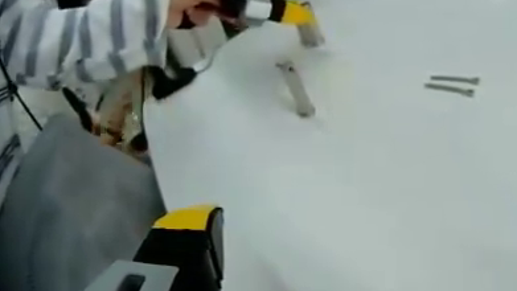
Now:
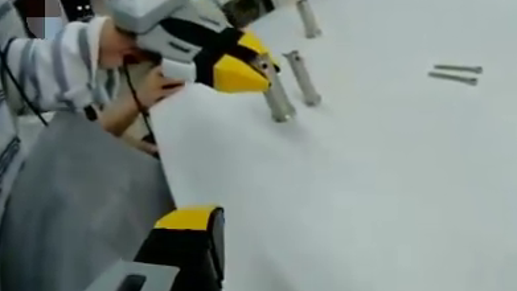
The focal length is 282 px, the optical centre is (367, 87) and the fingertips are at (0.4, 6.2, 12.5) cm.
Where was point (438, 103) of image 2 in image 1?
[435, 112]
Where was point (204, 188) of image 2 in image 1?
[197, 192]
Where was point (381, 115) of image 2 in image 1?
[377, 127]
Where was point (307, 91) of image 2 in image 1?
[301, 102]
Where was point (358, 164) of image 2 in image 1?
[354, 175]
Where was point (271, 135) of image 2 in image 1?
[266, 140]
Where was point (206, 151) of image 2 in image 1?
[199, 158]
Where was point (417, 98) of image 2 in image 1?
[413, 108]
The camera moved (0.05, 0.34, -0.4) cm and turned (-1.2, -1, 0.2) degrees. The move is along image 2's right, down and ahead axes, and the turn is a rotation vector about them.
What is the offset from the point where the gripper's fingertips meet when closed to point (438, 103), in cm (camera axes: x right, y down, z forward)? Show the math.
In image 1: (435, 112)
Lens distortion: small
Corrected for the turn = (435, 112) rotated by (1.2, 1, -0.2) degrees = (440, 106)
Shift in y = 106 − 103 = 3 px, too small to triangulate
Depth ≈ 25.6 cm
Right of the camera = (x − centre x) × depth ÷ focal length = (438 − 367) × 25.6 ÷ 282 = 6.4 cm
Down from the camera = (y − centre y) × depth ÷ focal length = (103 − 87) × 25.6 ÷ 282 = 1.5 cm
Offset = (right, down, depth) − fingertips = (6.4, 1.5, 25.6) − (0.4, 6.2, 12.5) = (6.0, -4.7, 13.1) cm
Between the fingers? no
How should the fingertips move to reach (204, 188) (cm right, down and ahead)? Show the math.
In image 1: (197, 192)
Lens distortion: too large to triangulate
Depth ≈ 23.6 cm
Right of the camera ≈ -16.5 cm
Down from the camera ≈ 10.2 cm
Offset = (right, down, depth) − fingertips = (-16.5, 10.2, 23.6) − (0.4, 6.2, 12.5) = (-16.9, 4.0, 11.1) cm
Between the fingers? no
